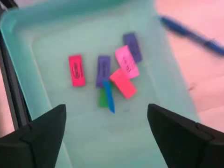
Before approaching the blue pen at (195, 36), the arm must first move 0.159 metres to the right and 0.047 metres up.
Relative to my fingers, the black frame post at (4, 80) is on my left.
The forward distance from the fingertips along the gripper's pointing direction to the blue pen at (195, 36) is 0.167 metres.
